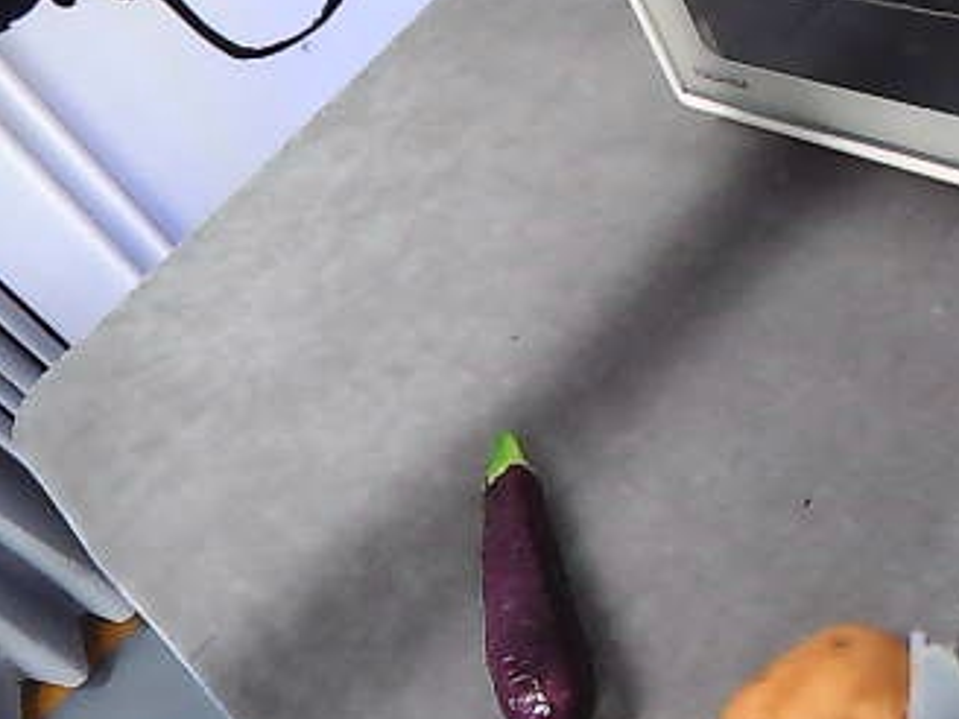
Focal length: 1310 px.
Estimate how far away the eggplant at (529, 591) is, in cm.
60.5
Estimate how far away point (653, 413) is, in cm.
65.3
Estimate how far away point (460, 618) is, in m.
0.634
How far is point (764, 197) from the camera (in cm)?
70.6
